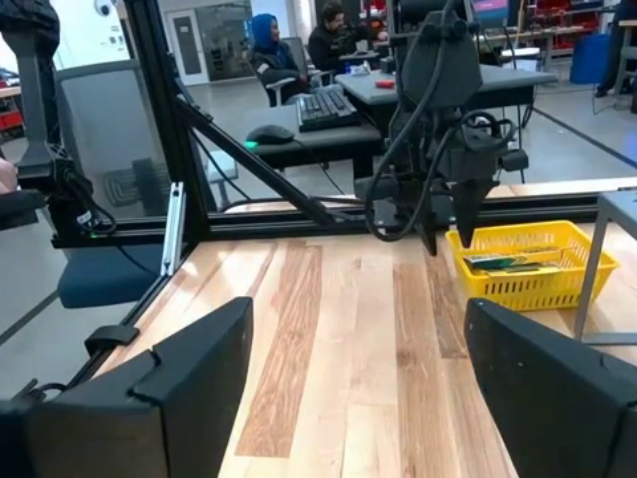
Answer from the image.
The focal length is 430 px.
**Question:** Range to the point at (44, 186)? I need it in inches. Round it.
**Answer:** Around 28 in

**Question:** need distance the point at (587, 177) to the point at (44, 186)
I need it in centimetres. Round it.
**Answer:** Around 328 cm

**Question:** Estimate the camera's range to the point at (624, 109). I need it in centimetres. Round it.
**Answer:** Around 450 cm

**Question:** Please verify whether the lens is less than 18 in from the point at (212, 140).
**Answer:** No

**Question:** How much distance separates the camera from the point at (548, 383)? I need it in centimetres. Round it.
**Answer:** Around 7 cm

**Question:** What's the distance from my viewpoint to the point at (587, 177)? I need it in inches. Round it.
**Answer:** Around 118 in

